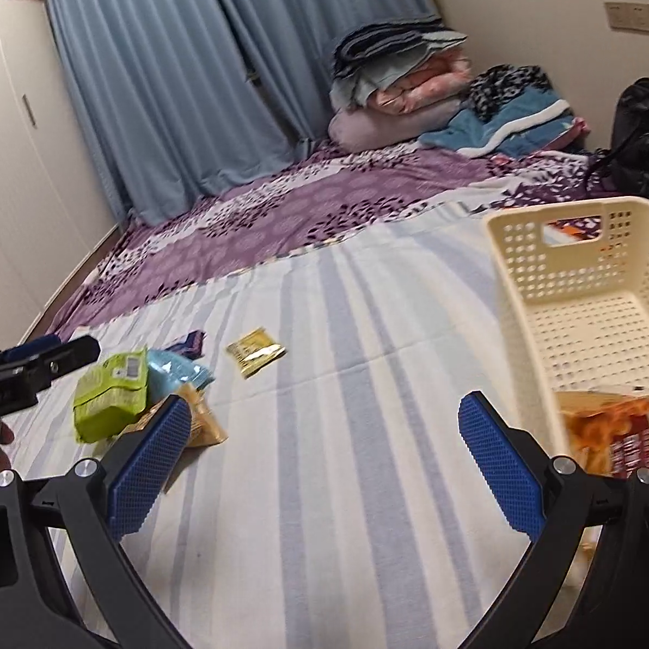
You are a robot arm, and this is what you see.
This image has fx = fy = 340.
1. Give me the width of the small yellow packet @ (x=256, y=350), please. Answer in millimeters.
Roughly 53mm.
2. How far is the cream perforated basket @ (x=571, y=279) located from the green bag @ (x=111, y=393)? Answer in millimeters.
About 480mm.
3. Find which of the small yellow packet @ (x=256, y=350) and the cream perforated basket @ (x=571, y=279) lies farther from the camera.
The small yellow packet is deeper.
4. Estimate the distance from the camera to the green bag @ (x=111, y=393). Answer in millimeters.
Looks like 288mm.
